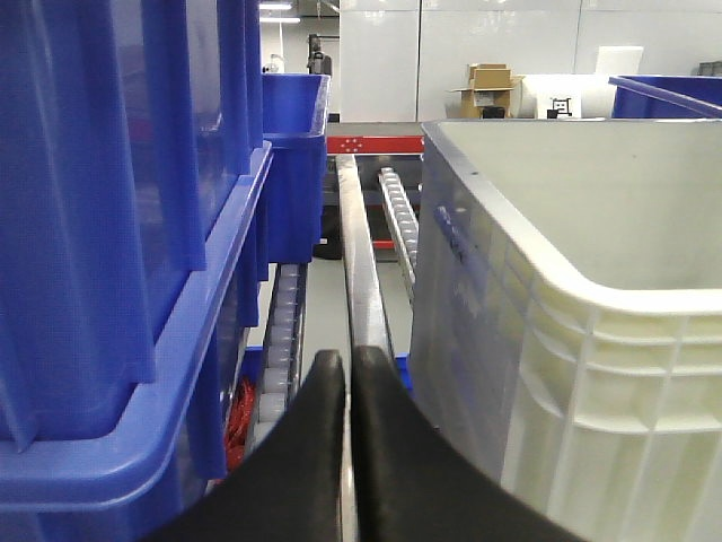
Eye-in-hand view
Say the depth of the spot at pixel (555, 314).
19.1 cm
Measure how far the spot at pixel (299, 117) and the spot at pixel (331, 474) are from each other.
90.4 cm
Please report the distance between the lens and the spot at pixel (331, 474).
7.3 cm
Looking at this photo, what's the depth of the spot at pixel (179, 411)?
21.6 cm
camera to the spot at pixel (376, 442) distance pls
8.2 cm
